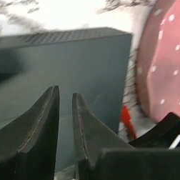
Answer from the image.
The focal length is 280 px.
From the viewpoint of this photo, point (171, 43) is 0.28m away.
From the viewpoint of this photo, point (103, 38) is 0.19m away.
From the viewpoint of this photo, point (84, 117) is 0.11m away.
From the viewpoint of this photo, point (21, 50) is 0.15m away.
